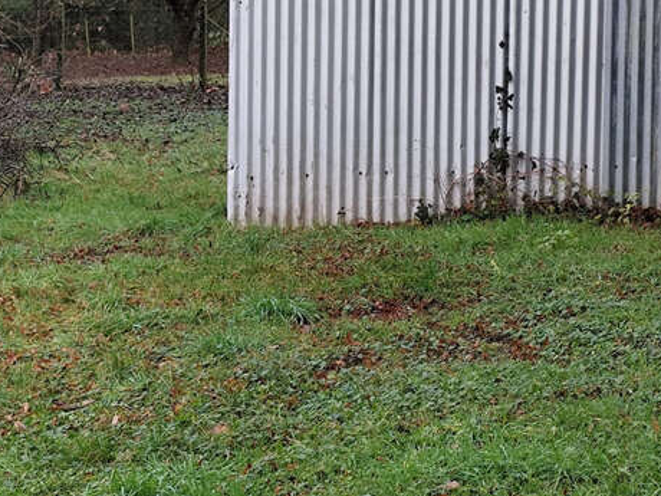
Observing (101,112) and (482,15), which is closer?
(482,15)

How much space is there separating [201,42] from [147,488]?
17.7m

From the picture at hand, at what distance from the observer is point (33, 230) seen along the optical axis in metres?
8.76

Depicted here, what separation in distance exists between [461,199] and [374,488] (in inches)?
203

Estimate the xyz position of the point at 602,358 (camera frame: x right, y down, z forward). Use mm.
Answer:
(1265, 505, 5449)

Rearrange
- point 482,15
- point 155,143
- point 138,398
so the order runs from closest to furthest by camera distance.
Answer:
point 138,398 → point 482,15 → point 155,143

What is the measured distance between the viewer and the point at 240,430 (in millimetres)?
4682

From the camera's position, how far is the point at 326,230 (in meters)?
8.70

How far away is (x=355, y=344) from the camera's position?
5.83 metres

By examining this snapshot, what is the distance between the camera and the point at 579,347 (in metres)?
5.65

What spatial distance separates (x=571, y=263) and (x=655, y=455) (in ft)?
10.5

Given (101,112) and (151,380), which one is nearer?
(151,380)

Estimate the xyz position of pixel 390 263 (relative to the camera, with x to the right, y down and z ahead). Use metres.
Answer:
(0.38, 0.09, 7.41)

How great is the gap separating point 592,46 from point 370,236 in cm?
243

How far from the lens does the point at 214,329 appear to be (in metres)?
6.04

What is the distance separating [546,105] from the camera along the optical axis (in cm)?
902

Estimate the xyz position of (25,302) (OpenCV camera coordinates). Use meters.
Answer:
(-1.81, 0.32, 6.68)

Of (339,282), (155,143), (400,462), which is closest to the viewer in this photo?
(400,462)

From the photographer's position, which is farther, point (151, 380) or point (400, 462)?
point (151, 380)

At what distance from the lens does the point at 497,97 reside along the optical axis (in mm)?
8964

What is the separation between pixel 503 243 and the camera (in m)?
8.14

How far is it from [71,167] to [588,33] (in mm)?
5605

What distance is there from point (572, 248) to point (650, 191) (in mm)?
1566
